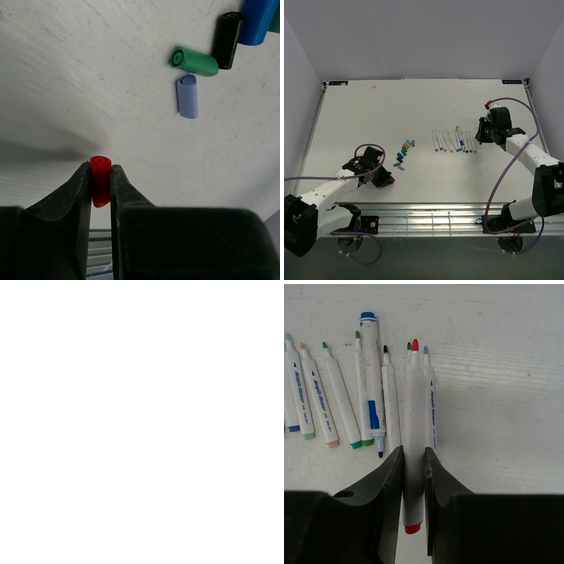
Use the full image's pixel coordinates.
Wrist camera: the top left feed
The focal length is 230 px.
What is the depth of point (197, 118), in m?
0.184
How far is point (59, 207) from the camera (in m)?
0.077
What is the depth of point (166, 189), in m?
0.244
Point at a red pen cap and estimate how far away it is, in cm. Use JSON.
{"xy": [100, 178], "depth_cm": 13.2}
